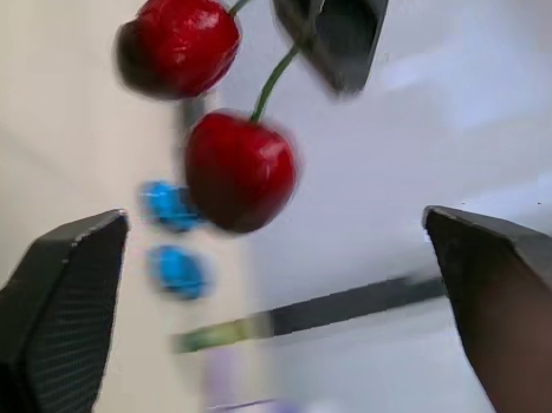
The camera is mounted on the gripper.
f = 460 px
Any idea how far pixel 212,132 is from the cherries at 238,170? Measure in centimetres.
~1.2 centimeters.
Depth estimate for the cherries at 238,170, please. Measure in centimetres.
~10.1 centimeters.
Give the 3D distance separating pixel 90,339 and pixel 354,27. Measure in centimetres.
~7.9 centimeters.
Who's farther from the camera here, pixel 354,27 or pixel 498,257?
Pixel 354,27.
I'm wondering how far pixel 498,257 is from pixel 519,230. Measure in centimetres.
~0.6 centimeters.
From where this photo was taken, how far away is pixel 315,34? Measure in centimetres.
~9.7 centimeters.
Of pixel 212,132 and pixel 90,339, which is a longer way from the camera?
Pixel 212,132.
